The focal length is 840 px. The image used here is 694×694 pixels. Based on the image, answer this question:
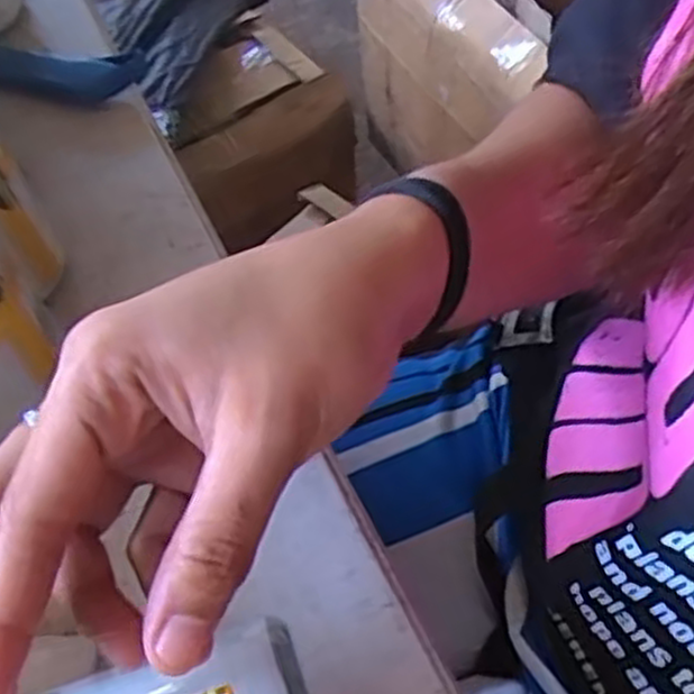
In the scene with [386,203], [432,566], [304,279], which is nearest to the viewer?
[304,279]

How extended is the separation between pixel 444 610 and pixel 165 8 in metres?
0.947

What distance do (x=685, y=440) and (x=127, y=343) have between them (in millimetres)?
157

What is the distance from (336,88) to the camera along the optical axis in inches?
43.52

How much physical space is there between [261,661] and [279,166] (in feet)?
3.006

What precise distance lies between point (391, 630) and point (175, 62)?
2.997 feet

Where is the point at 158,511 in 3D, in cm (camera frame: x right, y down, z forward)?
(-5.3, 4.6, 23.8)

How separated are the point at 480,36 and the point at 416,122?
18.9 centimetres

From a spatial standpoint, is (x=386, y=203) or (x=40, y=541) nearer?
(x=40, y=541)

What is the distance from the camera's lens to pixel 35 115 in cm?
46.2

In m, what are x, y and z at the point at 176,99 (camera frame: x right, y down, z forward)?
(-0.211, -0.306, 1.016)

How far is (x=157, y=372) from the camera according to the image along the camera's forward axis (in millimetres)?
207

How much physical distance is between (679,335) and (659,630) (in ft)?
0.329

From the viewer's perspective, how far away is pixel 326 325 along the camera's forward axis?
0.214 m

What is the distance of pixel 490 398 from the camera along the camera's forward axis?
0.497 m

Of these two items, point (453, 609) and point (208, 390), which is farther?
point (453, 609)

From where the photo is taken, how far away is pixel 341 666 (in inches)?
11.51

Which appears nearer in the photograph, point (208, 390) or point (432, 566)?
point (208, 390)

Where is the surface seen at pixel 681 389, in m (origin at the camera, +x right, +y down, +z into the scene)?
(0.098, 0.012, 0.254)

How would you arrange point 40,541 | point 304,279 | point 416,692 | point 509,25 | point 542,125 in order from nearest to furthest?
point 40,541
point 304,279
point 416,692
point 542,125
point 509,25

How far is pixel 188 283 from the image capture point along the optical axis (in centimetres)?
21.9

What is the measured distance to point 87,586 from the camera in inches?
8.78

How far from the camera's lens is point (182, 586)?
0.645ft
